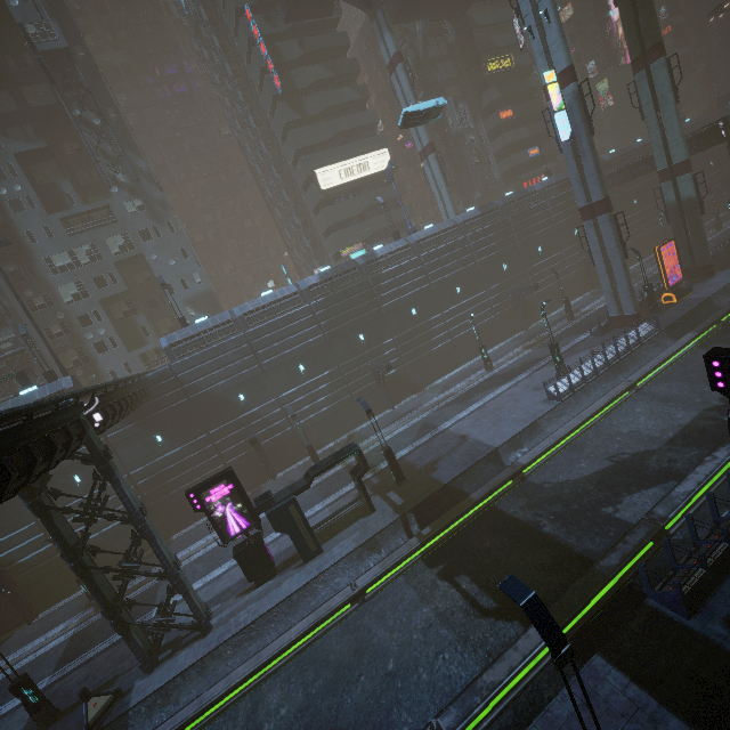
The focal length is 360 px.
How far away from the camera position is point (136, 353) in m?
39.1

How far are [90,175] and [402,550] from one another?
5000 centimetres

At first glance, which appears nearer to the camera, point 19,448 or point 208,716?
point 19,448

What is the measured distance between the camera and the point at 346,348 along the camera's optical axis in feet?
108

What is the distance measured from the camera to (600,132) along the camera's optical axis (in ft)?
211

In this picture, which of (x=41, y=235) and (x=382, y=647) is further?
(x=41, y=235)

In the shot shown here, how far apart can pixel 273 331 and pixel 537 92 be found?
54585 mm

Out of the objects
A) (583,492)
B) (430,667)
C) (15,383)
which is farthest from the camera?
(15,383)

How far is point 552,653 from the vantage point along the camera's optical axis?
581 cm

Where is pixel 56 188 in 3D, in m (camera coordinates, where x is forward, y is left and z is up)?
(37.28, 31.51, 18.00)

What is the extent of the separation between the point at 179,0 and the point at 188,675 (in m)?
67.8

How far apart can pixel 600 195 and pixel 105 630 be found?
4187 centimetres

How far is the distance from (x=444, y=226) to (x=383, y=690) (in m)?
35.9

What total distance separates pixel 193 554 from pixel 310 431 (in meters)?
12.3

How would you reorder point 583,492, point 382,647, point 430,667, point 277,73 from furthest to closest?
1. point 277,73
2. point 583,492
3. point 382,647
4. point 430,667

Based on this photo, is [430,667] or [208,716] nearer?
[430,667]

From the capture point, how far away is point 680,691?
8500 millimetres

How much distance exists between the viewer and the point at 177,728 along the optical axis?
13.4 metres

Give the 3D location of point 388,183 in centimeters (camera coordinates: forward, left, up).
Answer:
(4788, -307, 2386)

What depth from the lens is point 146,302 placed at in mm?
43250

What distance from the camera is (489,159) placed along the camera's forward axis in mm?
53500

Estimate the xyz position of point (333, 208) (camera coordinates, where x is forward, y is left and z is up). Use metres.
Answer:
(43.88, 3.77, 18.85)

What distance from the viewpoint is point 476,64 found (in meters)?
49.8
